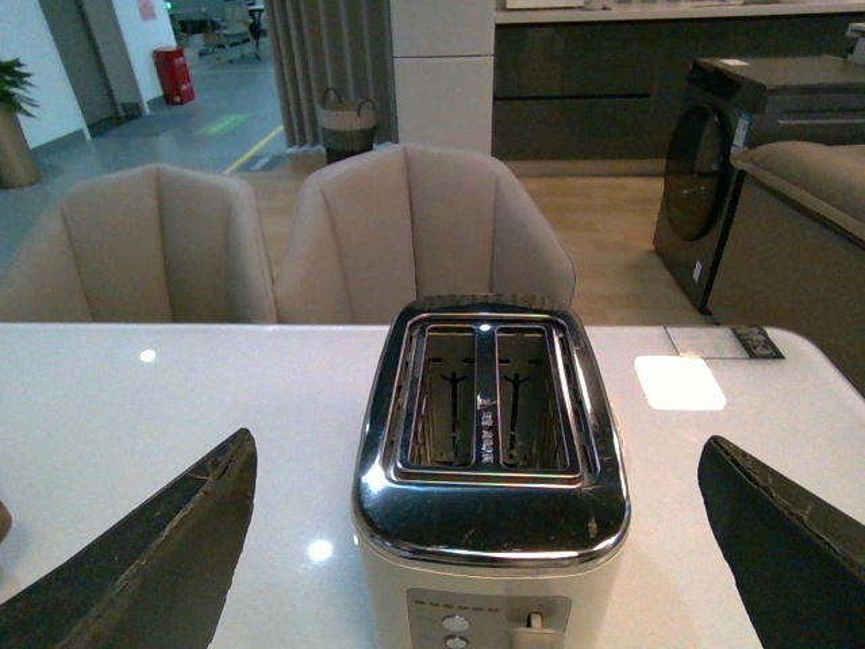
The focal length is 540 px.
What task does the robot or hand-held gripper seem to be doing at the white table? It seems to be reaching toward the toaster with its gripper open, perhaps to use it or put something in it.
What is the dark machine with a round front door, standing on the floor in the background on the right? It looks like a front-loading washing machine or dryer.
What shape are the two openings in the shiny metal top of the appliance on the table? They are long, narrow rectangles.
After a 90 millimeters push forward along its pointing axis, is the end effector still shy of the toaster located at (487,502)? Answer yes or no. Yes
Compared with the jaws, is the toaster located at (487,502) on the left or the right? Right
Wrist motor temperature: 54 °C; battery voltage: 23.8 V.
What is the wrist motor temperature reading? The wrist motor temperature is 54 °C.
